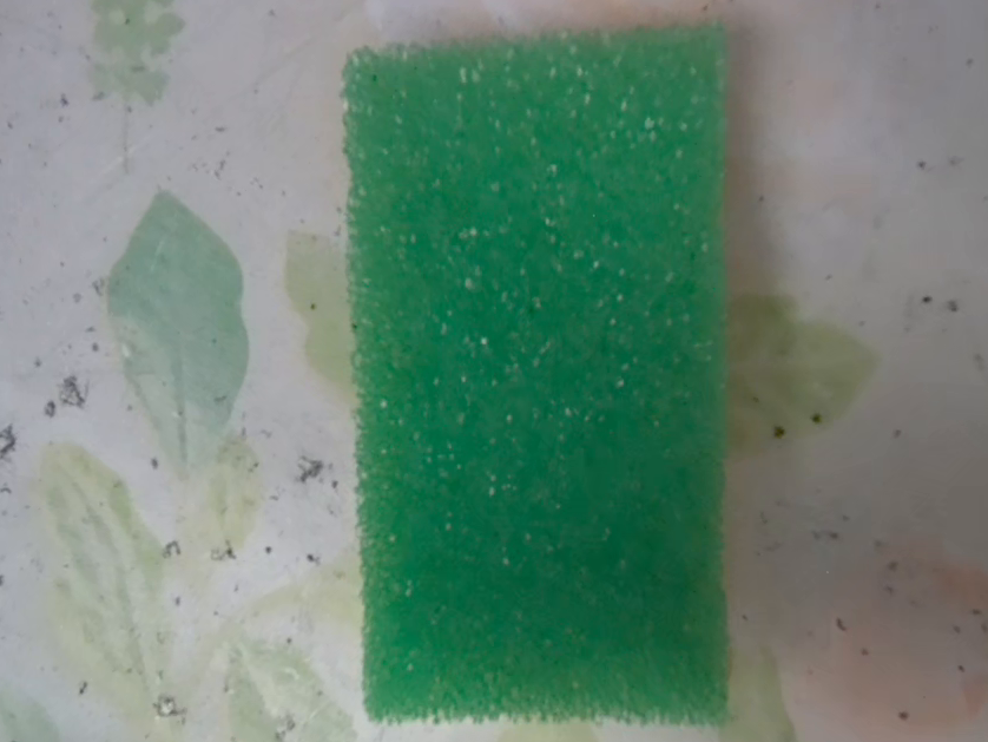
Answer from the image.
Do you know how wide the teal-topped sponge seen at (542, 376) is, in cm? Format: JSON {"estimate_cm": 6.6}
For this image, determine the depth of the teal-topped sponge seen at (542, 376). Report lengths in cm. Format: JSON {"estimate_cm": 14.2}
